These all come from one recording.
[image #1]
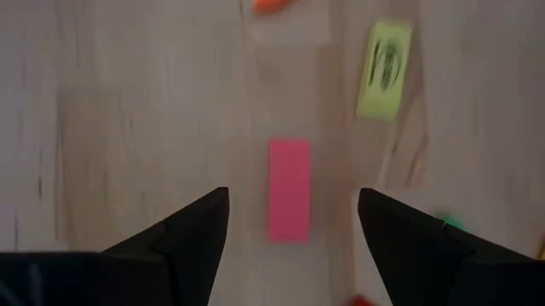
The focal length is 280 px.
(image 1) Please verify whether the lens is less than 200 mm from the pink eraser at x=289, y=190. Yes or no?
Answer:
Yes
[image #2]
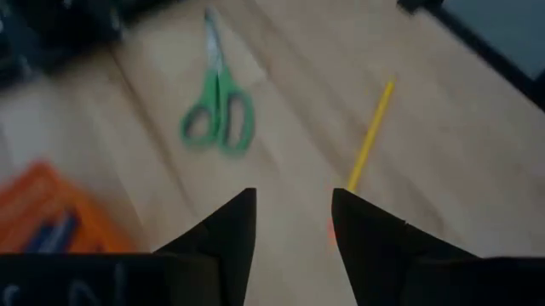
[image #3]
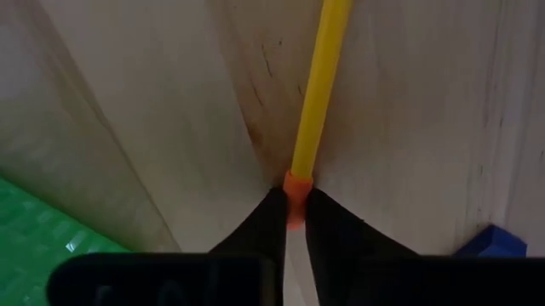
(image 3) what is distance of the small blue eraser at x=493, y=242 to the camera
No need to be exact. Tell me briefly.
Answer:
I'd estimate 110 mm.
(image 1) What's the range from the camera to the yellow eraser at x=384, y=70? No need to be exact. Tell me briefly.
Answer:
143 mm from the camera.
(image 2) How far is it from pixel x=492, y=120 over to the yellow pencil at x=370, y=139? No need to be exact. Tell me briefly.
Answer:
Somewhere around 122 mm.
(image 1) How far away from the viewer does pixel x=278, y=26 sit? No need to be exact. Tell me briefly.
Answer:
140 mm or so.
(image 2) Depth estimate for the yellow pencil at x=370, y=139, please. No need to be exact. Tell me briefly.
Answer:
262 mm, roughly.
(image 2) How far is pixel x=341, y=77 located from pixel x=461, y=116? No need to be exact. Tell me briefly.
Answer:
Estimated: 124 mm.
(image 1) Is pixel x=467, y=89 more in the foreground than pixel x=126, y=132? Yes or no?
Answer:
No
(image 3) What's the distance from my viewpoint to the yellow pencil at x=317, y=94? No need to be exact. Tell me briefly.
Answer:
The depth is 83 mm.
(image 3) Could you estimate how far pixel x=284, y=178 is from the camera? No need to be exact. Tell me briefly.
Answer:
I'd estimate 101 mm.
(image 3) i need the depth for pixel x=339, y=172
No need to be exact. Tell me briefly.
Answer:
Roughly 102 mm from the viewpoint.
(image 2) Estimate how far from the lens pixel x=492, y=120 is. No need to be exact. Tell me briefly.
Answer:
That's 265 mm.
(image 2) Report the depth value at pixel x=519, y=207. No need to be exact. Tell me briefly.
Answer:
Around 235 mm.
